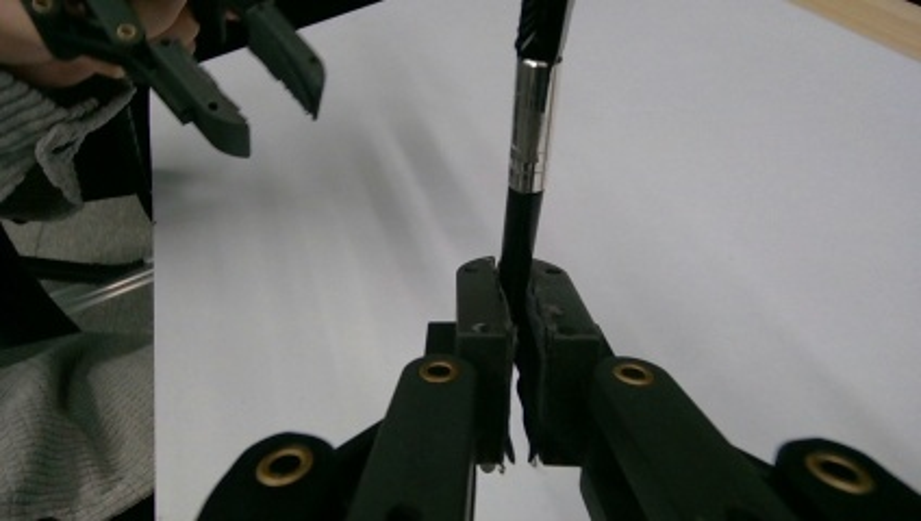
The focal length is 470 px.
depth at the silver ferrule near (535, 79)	7.0 cm
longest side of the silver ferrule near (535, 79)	2.1 cm
